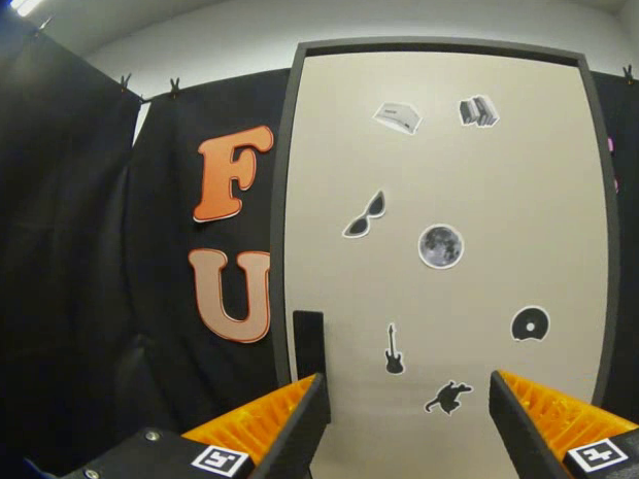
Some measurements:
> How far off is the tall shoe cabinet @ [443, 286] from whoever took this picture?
0.289m
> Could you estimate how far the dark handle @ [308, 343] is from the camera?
0.298m
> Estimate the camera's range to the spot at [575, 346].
0.249m
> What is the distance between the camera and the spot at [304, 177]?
0.329m
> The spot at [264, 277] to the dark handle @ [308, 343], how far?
0.590m
